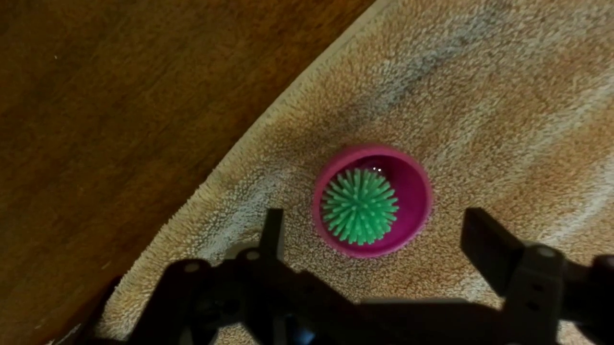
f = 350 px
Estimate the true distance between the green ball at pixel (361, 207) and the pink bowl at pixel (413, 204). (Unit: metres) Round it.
0.03 m

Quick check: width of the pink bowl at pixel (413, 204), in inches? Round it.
2 in

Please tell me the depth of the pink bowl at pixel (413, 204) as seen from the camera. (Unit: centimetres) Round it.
18 cm

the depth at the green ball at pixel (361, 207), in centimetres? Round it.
17 cm

